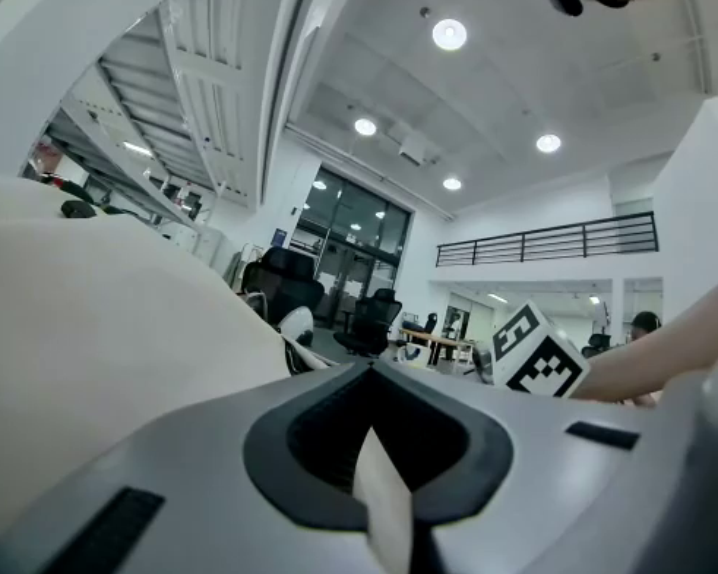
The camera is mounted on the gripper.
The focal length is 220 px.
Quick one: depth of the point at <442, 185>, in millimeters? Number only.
6346
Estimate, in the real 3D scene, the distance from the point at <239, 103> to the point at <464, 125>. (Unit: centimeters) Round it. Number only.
500
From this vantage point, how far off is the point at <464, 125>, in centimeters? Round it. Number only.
416
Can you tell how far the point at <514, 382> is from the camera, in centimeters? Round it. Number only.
15
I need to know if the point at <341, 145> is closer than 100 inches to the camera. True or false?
False
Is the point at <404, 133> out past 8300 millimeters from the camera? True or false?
False
